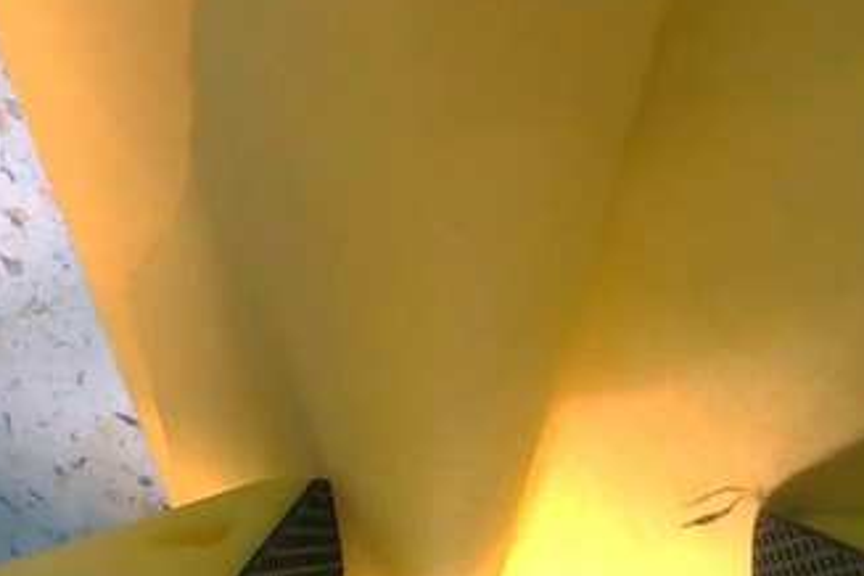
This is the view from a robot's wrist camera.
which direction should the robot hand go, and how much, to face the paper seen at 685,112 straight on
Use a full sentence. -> Getting the TCP in line with the paper seen at 685,112 takes 0.007 m to the right and 0.042 m up.
